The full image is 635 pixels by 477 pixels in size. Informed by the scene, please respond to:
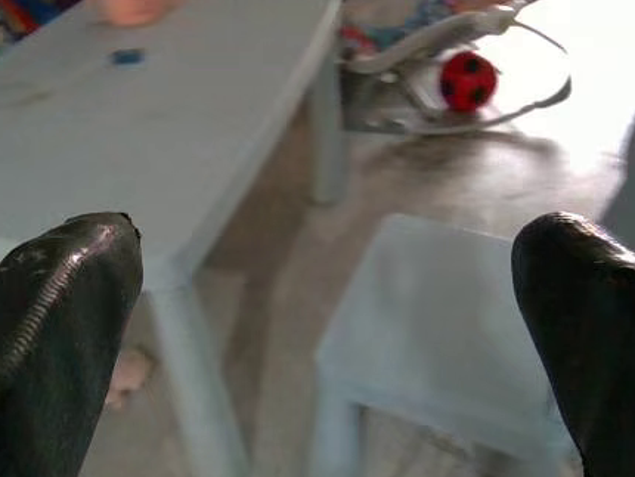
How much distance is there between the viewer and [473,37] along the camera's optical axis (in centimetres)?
131.4

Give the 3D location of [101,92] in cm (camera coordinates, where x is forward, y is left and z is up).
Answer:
(80.2, 29.6, 20.0)

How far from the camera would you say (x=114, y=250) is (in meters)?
0.090

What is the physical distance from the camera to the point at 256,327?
3.307 feet

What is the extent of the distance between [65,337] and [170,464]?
862mm

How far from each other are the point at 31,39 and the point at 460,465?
2.935ft

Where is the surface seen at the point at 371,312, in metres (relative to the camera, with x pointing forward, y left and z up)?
(0.715, -0.063, -0.086)

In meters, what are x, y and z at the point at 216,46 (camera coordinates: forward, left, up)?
(0.869, 0.149, 0.283)

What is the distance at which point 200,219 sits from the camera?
0.585 meters

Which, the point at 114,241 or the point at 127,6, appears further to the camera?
the point at 127,6

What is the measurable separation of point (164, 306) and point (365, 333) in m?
0.234

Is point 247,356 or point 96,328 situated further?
point 247,356

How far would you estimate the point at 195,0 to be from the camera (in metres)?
0.989

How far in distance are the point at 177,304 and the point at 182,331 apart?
0.137 ft

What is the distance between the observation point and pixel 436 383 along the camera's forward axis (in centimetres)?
64.2

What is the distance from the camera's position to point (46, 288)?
70 mm

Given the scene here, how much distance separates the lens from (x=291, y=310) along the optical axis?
1030 mm

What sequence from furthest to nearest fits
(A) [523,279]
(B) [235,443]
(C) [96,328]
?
(B) [235,443] > (A) [523,279] > (C) [96,328]

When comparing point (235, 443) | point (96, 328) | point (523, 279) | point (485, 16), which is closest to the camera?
point (96, 328)

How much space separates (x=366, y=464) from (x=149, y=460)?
0.308 metres

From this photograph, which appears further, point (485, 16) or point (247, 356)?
point (485, 16)

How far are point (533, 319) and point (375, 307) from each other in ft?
2.050

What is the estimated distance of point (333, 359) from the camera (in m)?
0.669
